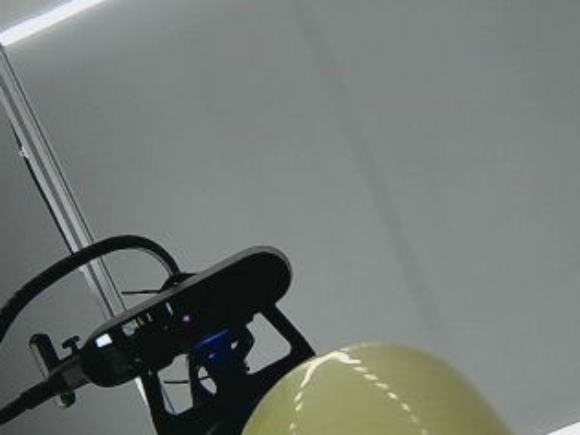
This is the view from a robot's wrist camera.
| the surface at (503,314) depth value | 2.41m |
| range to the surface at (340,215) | 2.44m |
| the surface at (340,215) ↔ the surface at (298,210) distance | 0.12m |
